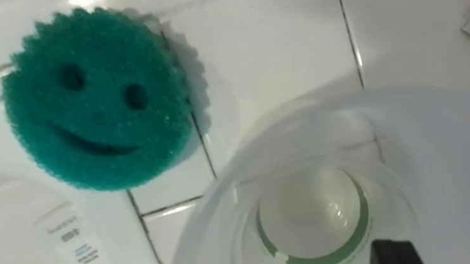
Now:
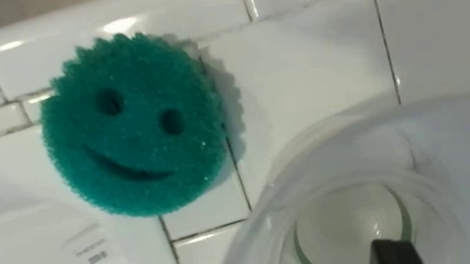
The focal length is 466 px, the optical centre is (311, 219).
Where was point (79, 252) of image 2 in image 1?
[51, 230]
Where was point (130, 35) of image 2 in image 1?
[90, 9]
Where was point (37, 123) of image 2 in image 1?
[0, 99]
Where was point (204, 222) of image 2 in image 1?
[172, 195]
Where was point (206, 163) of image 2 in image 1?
[170, 137]
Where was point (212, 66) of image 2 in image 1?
[174, 40]
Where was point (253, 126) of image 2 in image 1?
[218, 101]
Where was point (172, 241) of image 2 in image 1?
[142, 215]
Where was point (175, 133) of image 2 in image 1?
[139, 108]
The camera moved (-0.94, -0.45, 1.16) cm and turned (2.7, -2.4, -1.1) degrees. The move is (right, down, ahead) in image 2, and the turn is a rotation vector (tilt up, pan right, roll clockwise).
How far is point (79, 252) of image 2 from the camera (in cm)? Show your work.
In image 1: (51, 230)
Lens distortion: small
Corrected for the turn = (51, 230) rotated by (-2.7, 2.4, 1.1) degrees = (75, 247)
Parallax in y = 247 - 252 = -5 px, too small to triangulate
Depth by eye ≈ 45.3 cm
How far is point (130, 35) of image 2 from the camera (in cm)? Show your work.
In image 1: (90, 9)
Lens distortion: small
Corrected for the turn = (90, 9) rotated by (-2.7, 2.4, 1.1) degrees = (121, 35)
Parallax in x = 121 - 130 = -9 px, too small to triangulate
Depth by eye ≈ 27.5 cm
